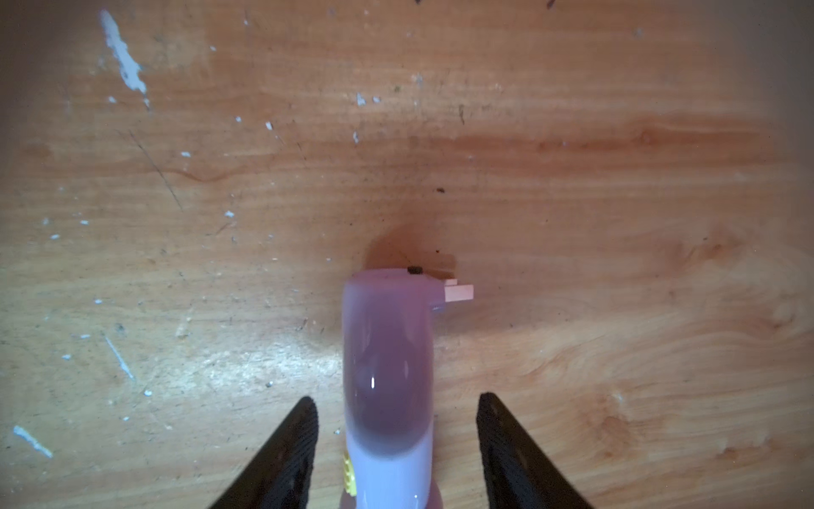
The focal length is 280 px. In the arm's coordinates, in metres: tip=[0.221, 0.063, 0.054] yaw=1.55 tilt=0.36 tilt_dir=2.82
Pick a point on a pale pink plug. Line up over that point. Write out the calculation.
Pale pink plug: pixel (458, 291)
Going straight down, the gripper lands at: (398, 398)
Gap right in the picture: about 0.032 m
Gap up in the picture: about 0.027 m
Picture right, in the arm's axes = (cos(yaw), sin(yaw)) = (cos(1.55), sin(1.55)) = (0.021, 1.000)
Picture up, in the arm's axes = (-sin(yaw), cos(yaw)) = (-1.000, 0.021)
Move = gap right * picture right + gap up * picture up = 0.032 * (0.021, 1.000) + 0.027 * (-1.000, 0.021) = (-0.026, 0.033) m
Target = tip + move = (0.221, 0.063) + (-0.026, 0.033) = (0.195, 0.096) m
Distance to move = sqrt((-0.026)^2 + 0.033^2) = 0.042 m
Lined up before moving (within 0.02 m)? 0.042 >= 0.02, so no
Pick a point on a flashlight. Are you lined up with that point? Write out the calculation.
Flashlight: pixel (386, 353)
Going straight down, the gripper lands at: (398, 398)
Gap right in the picture: about -0.003 m
Gap up in the picture: about 0.014 m
Picture right, in the arm's axes = (cos(yaw), sin(yaw)) = (cos(1.55), sin(1.55)) = (0.021, 1.000)
Picture up, in the arm's axes = (-sin(yaw), cos(yaw)) = (-1.000, 0.021)
Move = gap right * picture right + gap up * picture up = -0.003 * (0.021, 1.000) + 0.014 * (-1.000, 0.021) = (-0.014, -0.003) m
Target = tip + move = (0.221, 0.063) + (-0.014, -0.003) = (0.207, 0.060) m
Distance to move = sqrt((-0.014)^2 + (-0.003)^2) = 0.014 m
Lined up (within 0.02 m)? 0.014 < 0.02, so yes
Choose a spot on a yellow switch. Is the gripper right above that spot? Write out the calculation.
Yellow switch: pixel (348, 471)
Going straight down, the gripper lands at: (398, 398)
Gap right in the picture: about -0.018 m
Gap up in the picture: about -0.033 m
Picture right, in the arm's axes = (cos(yaw), sin(yaw)) = (cos(1.55), sin(1.55)) = (0.021, 1.000)
Picture up, in the arm's axes = (-sin(yaw), cos(yaw)) = (-1.000, 0.021)
Move = gap right * picture right + gap up * picture up = -0.018 * (0.021, 1.000) + (-0.033) * (-1.000, 0.021) = (0.033, -0.019) m
Target = tip + move = (0.221, 0.063) + (0.033, -0.019) = (0.254, 0.044) m
Distance to move = sqrt(0.033^2 + (-0.019)^2) = 0.038 m
Lined up (within 0.02 m)? 0.038 >= 0.02, so no
